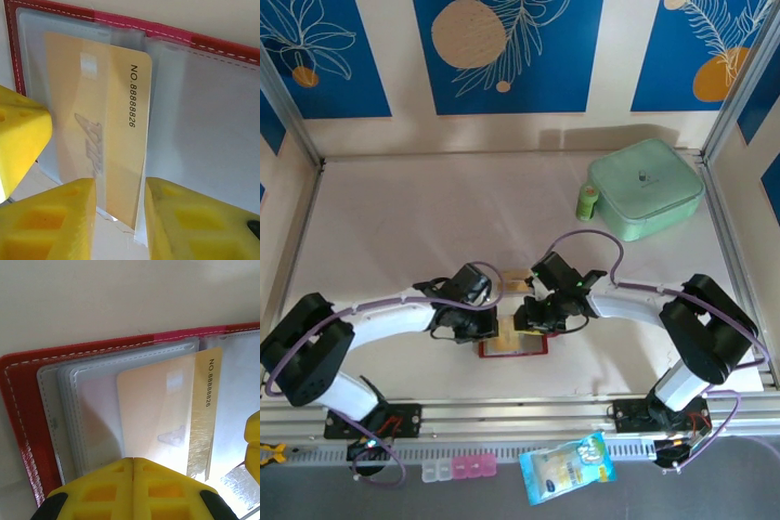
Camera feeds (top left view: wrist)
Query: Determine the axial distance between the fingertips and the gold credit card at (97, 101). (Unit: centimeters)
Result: About 2.9 centimeters along the axis.
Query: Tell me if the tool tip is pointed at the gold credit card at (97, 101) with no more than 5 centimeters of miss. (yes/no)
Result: yes
